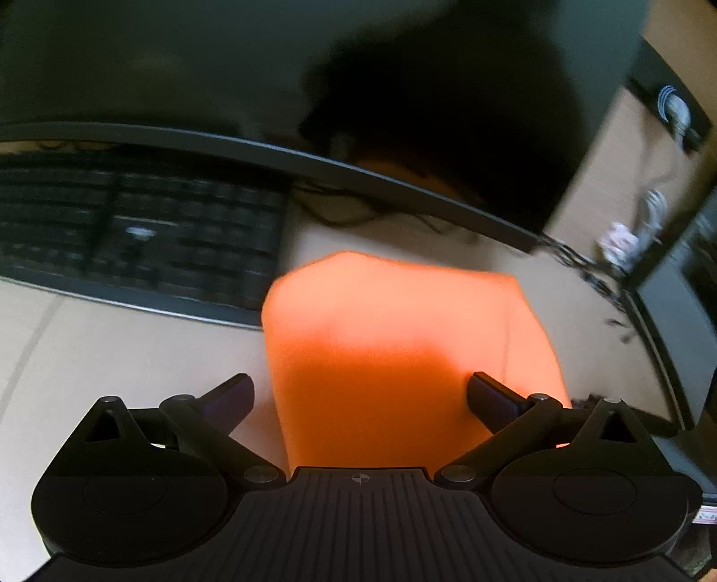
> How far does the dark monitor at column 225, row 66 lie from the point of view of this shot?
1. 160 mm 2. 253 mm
1
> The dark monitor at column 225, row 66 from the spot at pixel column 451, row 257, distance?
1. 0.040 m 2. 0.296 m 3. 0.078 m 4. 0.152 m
2
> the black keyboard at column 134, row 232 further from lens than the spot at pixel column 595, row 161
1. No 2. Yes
1
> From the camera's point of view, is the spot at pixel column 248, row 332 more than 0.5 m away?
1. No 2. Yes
1
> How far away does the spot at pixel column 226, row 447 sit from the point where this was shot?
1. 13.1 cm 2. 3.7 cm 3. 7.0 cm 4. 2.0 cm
3
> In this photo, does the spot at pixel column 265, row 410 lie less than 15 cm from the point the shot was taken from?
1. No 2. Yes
1
